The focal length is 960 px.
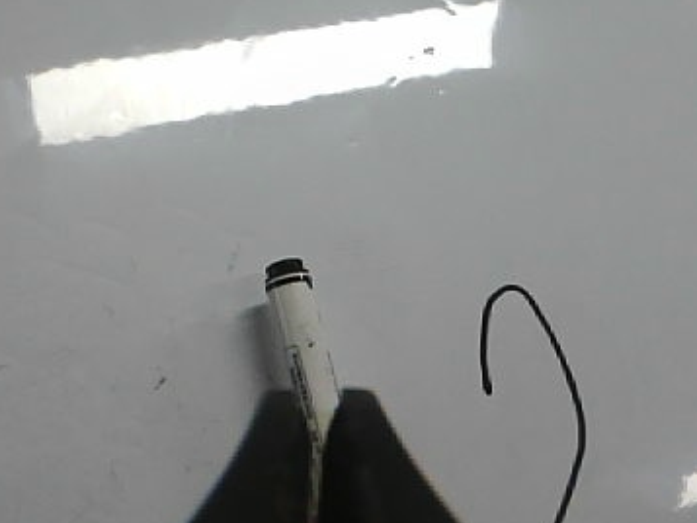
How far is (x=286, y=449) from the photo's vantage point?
97 mm

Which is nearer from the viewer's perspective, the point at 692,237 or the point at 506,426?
the point at 506,426

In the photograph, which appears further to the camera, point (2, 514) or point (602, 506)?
point (602, 506)

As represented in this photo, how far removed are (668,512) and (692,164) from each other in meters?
0.137

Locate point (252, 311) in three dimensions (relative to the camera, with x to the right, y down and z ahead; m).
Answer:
(-0.032, 0.017, 0.325)

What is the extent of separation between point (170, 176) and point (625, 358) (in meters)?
0.177

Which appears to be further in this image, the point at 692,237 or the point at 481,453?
the point at 692,237

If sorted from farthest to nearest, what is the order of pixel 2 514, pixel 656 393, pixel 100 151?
pixel 656 393, pixel 100 151, pixel 2 514

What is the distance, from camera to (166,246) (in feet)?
1.062

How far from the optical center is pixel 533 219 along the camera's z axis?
36.6cm

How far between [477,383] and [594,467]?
4.9cm

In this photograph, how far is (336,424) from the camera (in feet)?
0.348

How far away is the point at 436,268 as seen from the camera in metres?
0.349

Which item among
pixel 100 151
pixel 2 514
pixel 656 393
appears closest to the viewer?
pixel 2 514

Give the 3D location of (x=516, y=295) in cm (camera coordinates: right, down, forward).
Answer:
(6.1, 1.2, 35.4)

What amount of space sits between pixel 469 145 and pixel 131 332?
5.76 inches

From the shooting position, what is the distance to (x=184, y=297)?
32.0cm

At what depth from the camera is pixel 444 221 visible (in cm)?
35.5

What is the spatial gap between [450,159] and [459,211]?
0.84 inches

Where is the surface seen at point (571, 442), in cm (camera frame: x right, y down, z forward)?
(7.7, 6.2, 34.3)

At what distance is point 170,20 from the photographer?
350mm

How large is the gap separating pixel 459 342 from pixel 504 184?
6.6cm

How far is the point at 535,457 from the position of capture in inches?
13.27
